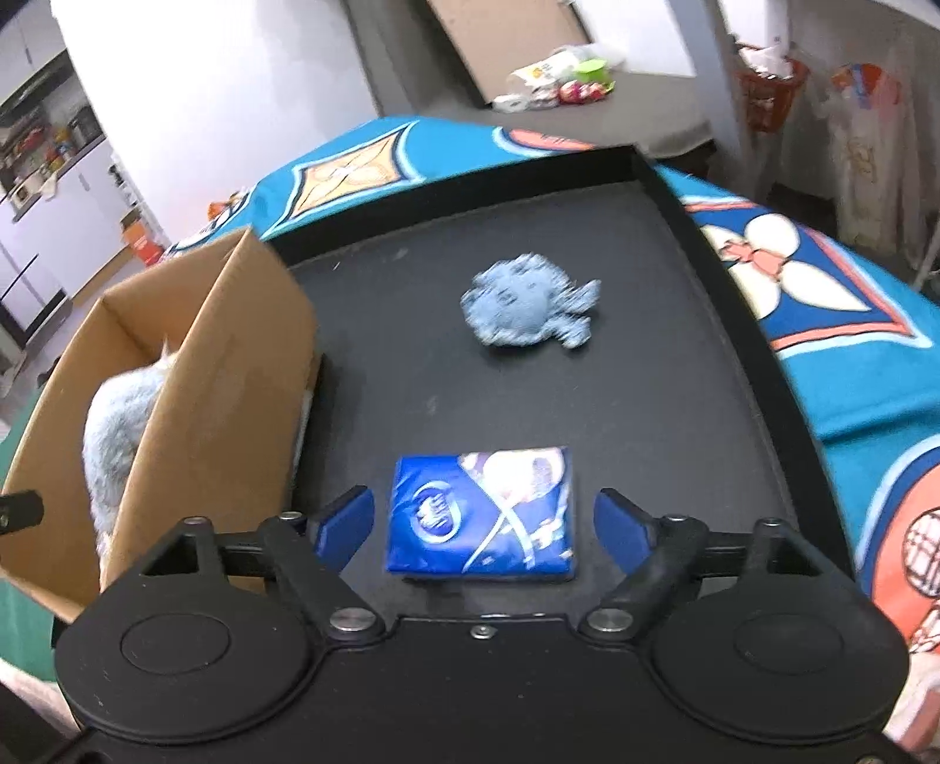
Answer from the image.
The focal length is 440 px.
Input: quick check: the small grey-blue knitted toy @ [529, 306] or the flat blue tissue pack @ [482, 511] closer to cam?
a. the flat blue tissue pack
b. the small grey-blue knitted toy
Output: a.
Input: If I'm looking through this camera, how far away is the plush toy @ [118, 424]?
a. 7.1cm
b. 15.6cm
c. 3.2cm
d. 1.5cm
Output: b.
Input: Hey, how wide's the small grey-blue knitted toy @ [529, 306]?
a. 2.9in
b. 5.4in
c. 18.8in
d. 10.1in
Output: a.
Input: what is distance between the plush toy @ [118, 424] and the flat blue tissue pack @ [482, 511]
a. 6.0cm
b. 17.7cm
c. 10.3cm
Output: b.
